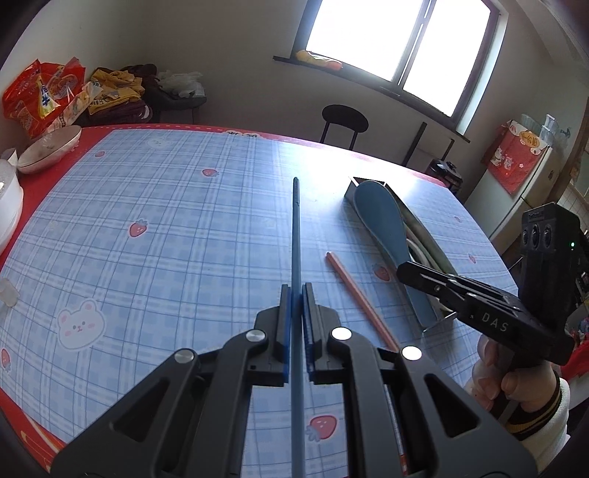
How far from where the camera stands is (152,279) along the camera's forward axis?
197 millimetres

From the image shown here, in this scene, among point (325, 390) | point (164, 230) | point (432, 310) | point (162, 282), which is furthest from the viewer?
point (164, 230)

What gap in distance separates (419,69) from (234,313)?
1.732m

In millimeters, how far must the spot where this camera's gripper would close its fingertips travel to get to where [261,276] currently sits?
116

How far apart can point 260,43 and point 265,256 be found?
1.152 m

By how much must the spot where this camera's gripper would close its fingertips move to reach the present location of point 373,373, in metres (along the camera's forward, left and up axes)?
(-0.072, -0.025, -0.008)

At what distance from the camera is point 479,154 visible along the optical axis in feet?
4.572

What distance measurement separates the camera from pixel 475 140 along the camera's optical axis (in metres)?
1.303

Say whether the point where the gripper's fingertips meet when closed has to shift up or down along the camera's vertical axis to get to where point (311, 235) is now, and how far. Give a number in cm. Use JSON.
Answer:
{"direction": "up", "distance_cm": 3.5}

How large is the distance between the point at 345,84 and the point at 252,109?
0.540 metres

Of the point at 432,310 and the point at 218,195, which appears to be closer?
the point at 432,310

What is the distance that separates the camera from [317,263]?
0.274 metres

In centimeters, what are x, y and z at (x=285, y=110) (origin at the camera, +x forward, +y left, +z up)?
(110.9, 4.7, 69.0)

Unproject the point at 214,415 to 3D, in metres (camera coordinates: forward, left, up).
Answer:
(0.042, 0.021, -0.047)

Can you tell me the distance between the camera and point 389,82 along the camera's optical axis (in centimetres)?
111.8

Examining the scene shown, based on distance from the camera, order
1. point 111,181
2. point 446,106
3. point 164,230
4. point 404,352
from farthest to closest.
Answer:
point 446,106, point 111,181, point 164,230, point 404,352

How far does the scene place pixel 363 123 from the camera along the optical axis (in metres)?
1.022

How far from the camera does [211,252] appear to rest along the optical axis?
244 mm

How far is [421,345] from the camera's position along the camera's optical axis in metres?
0.221

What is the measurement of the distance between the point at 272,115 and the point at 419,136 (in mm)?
1002

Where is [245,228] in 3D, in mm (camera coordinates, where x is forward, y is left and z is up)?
(284, 63, 10)

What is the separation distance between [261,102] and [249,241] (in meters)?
1.077

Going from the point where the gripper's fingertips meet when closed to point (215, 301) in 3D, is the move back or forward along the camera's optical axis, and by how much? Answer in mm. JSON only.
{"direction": "forward", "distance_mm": 75}

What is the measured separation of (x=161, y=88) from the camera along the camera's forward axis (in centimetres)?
68.1

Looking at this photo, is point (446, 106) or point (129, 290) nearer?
point (129, 290)

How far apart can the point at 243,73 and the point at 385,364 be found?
126.7 centimetres

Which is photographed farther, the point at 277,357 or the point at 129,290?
the point at 129,290
